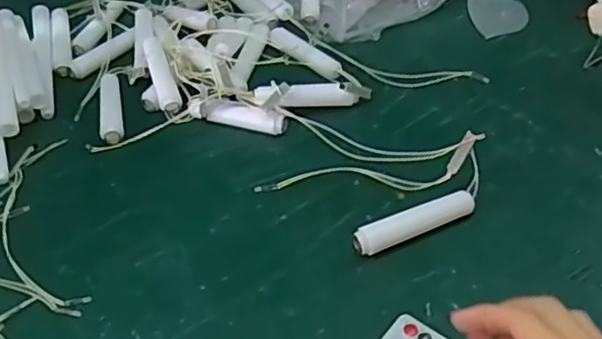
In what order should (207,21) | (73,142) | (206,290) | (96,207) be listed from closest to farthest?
(206,290) → (96,207) → (73,142) → (207,21)

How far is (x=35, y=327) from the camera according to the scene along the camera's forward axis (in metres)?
0.429

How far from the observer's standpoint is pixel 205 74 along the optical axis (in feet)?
1.882

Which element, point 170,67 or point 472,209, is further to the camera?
point 170,67

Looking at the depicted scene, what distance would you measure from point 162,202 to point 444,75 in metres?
0.277

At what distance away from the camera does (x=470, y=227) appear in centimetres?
45.7

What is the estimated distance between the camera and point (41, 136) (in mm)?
568

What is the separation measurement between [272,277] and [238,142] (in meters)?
0.146

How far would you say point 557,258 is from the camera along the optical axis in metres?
0.432

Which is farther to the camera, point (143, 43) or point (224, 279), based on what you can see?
point (143, 43)

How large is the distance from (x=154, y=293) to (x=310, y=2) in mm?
370

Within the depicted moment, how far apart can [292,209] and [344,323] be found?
108 mm

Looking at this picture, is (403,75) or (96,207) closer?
(96,207)

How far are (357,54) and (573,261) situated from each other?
0.293 metres

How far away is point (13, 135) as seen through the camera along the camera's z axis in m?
0.552

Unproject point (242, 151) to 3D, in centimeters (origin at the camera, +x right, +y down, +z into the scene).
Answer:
(-4.9, -1.5, 54.1)

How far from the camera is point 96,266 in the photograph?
464 millimetres

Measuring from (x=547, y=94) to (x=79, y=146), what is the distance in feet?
1.354

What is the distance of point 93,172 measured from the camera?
1.766ft

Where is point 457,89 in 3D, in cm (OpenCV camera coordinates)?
(13.9, -7.1, 57.5)

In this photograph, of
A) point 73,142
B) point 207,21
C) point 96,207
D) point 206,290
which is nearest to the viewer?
point 206,290

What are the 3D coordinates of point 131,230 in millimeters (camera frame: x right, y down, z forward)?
(-129, 46, 486)

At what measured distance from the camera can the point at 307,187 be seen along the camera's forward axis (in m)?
0.504
